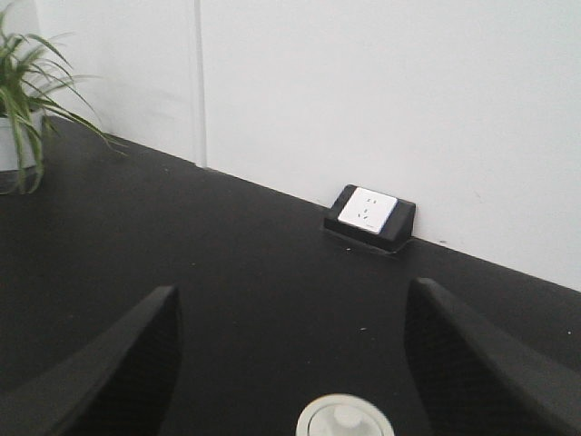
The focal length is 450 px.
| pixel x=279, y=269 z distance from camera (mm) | 738 |
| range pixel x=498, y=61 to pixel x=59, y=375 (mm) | 747 |
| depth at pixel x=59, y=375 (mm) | 84 |
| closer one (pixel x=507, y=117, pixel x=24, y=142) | pixel x=507, y=117 |
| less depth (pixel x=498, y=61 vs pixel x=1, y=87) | pixel x=498, y=61 |
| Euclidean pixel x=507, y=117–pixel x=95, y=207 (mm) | 780 |
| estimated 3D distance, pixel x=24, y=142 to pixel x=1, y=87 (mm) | 127 |
